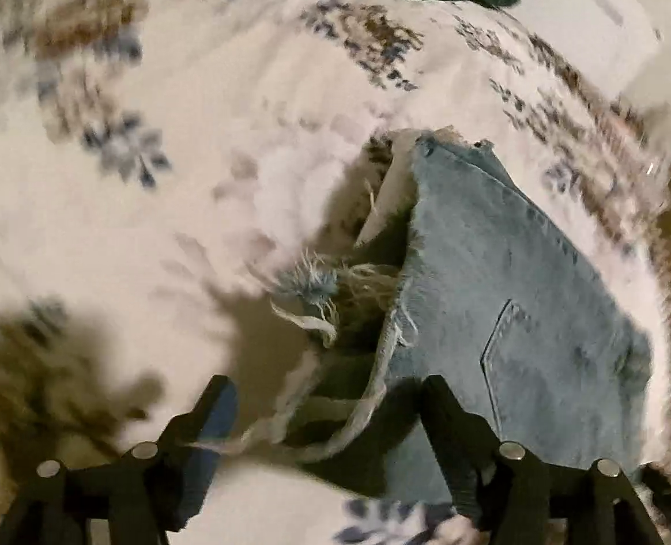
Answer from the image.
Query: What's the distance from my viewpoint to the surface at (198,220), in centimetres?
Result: 21.8 cm.
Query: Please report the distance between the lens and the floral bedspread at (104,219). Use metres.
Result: 0.196 m.
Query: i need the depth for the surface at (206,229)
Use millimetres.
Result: 218 mm.
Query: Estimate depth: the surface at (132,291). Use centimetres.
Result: 18.8 cm.
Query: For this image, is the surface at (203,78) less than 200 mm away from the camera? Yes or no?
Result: No.
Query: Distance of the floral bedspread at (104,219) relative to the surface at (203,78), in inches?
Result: 6.2 in.
